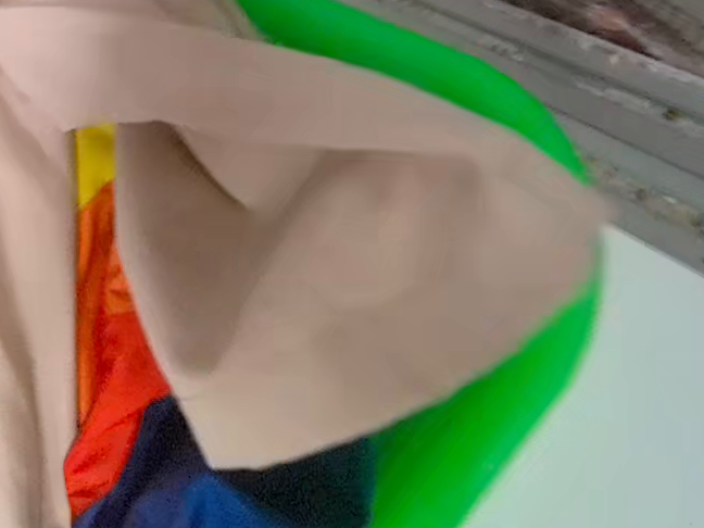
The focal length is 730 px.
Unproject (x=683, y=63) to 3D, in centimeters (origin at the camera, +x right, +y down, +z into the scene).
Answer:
(12.9, -8.1, 36.1)

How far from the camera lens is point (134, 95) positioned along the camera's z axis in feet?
0.633

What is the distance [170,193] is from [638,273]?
172 millimetres

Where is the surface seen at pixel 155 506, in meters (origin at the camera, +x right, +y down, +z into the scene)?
(-0.063, 0.073, 0.238)

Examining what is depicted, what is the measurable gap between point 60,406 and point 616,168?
22.9 cm

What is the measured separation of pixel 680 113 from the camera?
36.9cm

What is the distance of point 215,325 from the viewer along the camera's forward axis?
0.201m

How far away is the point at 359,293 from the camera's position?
0.190 meters

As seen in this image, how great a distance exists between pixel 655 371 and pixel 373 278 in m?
0.144

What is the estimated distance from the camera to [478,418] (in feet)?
0.742

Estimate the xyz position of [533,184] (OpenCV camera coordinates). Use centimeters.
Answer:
(3.5, -1.7, 17.7)

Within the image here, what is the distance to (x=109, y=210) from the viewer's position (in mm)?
246

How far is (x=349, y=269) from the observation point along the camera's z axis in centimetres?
19.1

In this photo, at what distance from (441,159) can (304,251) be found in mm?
39

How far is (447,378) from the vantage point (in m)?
0.182

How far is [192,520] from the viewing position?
0.772 ft
